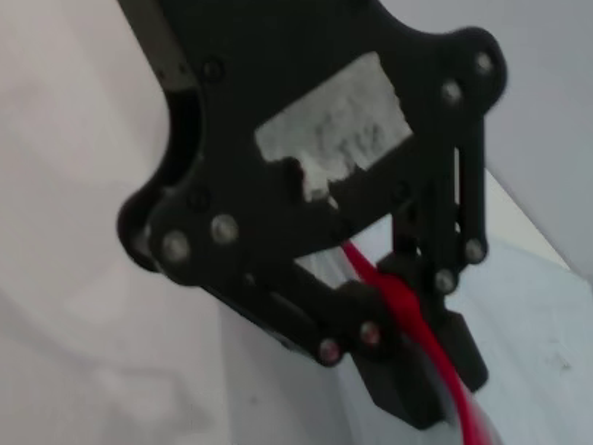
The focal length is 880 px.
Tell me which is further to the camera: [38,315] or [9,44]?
[9,44]

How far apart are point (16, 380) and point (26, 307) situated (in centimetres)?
2.8

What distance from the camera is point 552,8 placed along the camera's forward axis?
45.6 cm

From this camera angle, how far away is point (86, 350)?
0.31 meters

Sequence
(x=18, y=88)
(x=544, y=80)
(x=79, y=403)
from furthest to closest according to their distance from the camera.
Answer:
(x=544, y=80)
(x=18, y=88)
(x=79, y=403)

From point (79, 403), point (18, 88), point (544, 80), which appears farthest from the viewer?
point (544, 80)

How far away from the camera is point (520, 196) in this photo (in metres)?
0.49

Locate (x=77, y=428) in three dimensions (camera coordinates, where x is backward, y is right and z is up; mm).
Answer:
(-290, -71, -66)

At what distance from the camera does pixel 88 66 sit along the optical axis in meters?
0.40

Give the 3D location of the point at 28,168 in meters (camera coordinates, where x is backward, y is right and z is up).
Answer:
(-0.344, -0.104, 0.021)

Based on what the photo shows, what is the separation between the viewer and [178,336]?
0.33 m

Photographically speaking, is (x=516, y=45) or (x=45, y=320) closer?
(x=45, y=320)

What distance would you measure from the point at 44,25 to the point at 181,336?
0.541ft

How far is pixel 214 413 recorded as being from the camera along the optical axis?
0.32m

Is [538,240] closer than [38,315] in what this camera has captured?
No

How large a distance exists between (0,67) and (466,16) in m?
0.26

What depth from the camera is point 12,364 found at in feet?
0.96

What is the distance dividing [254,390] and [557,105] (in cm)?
23.6

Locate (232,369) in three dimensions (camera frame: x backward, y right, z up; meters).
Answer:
(-0.334, -0.024, -0.055)

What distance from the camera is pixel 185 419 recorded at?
31.2 centimetres

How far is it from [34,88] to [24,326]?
11.7cm

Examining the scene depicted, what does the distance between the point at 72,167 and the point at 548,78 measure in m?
0.26

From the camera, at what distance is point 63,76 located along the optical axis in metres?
0.38
